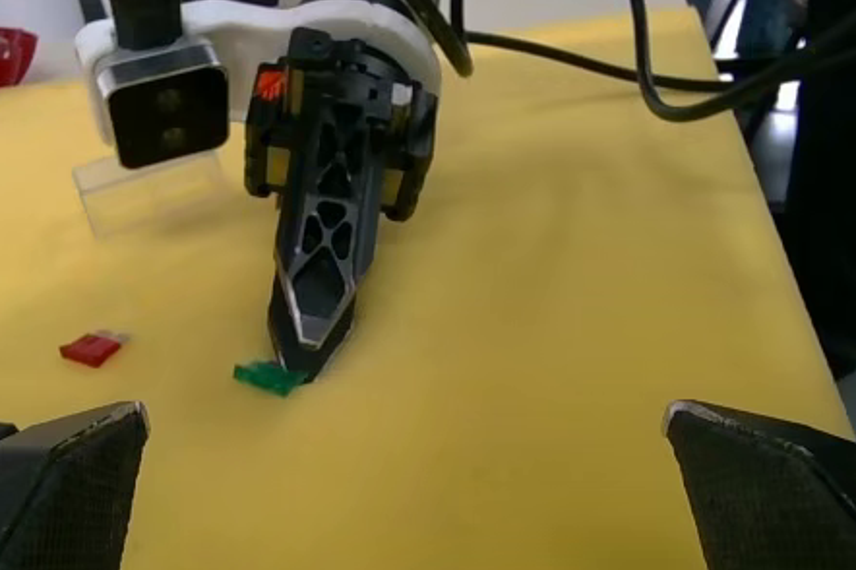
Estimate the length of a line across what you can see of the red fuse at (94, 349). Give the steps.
Actual size ≈ 2.0 cm
Edges: (72, 360), (125, 335)
Size in the image = sqrt((125 - 72)^2 + (360 - 335)^2) = 59 px
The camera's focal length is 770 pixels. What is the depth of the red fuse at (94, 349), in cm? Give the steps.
Depth = focal length * actual size / size in the image = 770 * 2.0 / 59 = 26.1 cm
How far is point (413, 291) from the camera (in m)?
0.255
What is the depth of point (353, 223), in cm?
23.6
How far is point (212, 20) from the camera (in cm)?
25.9
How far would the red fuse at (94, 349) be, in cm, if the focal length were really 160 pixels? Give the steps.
Depth = focal length * actual size / size in the image = 160 * 2.0 / 59 = 5.4 cm
